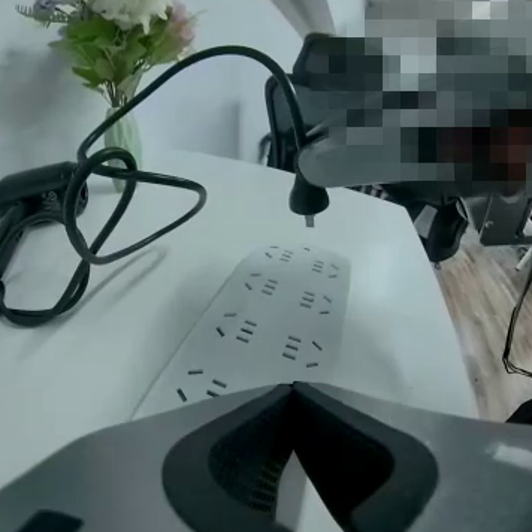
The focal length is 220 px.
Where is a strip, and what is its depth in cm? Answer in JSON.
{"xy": [263, 317], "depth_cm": 14.4}
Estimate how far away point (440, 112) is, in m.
0.077
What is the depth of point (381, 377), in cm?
15.6
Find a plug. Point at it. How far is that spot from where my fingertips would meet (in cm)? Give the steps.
Where the fingertips would meet: pixel (309, 369), depth: about 11.0 cm
Plug: pixel (305, 192), depth: about 13.0 cm
Ahead = object depth - fingertip depth = 13.0 - 11.0 = 2.0 cm
Right of the fingertips: about -0.1 cm
Down from the fingertips: about -9.8 cm
Distance = sqrt(ahead^2 + right^2 + down^2) = sqrt(2.0^2 + (-0.1)^2 + (-9.8)^2) = 10.0 cm
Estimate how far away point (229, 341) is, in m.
0.125
